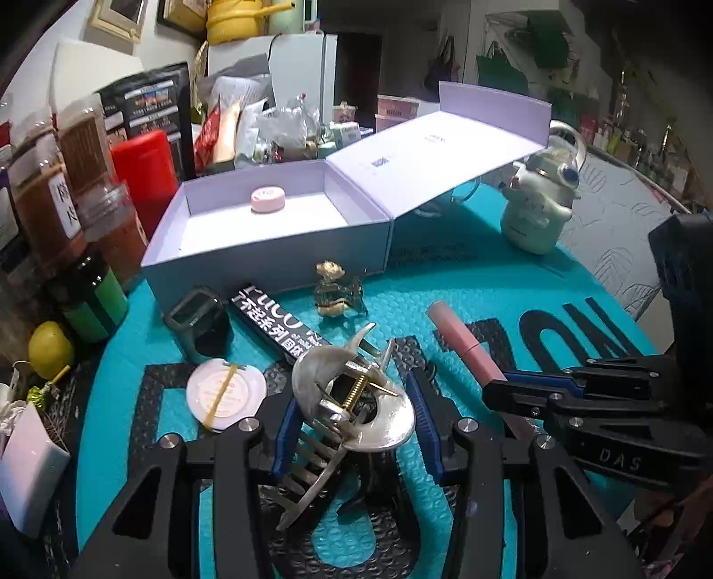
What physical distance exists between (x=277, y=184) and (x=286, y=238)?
221 mm

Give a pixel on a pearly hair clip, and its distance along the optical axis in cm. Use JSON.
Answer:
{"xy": [357, 401], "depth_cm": 11.5}

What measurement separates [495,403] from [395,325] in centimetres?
10.5

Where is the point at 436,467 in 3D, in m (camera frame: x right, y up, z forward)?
(0.024, -0.049, 0.067)

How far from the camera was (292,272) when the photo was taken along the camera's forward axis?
9.18 inches

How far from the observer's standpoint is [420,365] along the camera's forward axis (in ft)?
0.633

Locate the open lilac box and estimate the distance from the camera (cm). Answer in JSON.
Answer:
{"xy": [276, 250], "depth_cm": 21.3}

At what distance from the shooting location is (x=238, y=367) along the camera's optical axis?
16.9 centimetres

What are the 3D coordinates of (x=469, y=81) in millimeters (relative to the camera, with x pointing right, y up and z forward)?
(833, 1601, 1373)

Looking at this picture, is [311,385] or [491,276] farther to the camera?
[491,276]

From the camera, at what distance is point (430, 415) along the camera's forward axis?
8.5 cm

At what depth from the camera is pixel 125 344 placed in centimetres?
18.1

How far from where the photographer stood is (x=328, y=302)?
0.676 feet

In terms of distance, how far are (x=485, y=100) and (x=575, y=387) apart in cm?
37.4

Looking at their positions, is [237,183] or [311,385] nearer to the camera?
[311,385]

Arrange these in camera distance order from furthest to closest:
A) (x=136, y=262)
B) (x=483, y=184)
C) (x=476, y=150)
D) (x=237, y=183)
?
(x=483, y=184) > (x=237, y=183) > (x=476, y=150) > (x=136, y=262)

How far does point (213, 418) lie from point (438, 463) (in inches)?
5.26

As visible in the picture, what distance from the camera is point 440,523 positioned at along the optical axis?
0.110m

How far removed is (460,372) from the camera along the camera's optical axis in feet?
0.621
